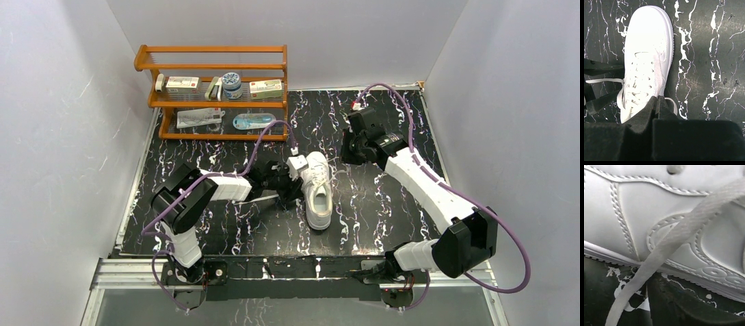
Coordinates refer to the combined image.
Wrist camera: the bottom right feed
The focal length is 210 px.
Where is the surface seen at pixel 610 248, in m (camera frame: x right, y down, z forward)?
(-0.029, 0.001, 0.113)

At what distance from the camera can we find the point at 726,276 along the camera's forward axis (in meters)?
0.107

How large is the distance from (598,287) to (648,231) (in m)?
0.072

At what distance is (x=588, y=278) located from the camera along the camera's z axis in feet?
0.471

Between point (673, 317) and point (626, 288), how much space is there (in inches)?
2.53

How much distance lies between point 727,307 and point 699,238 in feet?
0.350

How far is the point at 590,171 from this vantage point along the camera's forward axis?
8.5 centimetres

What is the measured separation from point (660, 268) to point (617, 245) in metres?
0.032

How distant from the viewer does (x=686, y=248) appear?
0.325ft

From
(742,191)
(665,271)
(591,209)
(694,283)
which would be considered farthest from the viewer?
(694,283)

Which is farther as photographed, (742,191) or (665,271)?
(665,271)

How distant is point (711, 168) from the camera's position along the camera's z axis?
77mm

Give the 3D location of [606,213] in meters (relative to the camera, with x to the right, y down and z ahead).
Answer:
(-0.027, -0.015, 0.095)

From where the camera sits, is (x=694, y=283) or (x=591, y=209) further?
(x=694, y=283)

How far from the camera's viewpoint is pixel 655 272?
162 mm

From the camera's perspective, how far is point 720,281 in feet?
0.368

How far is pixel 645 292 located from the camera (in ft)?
0.516
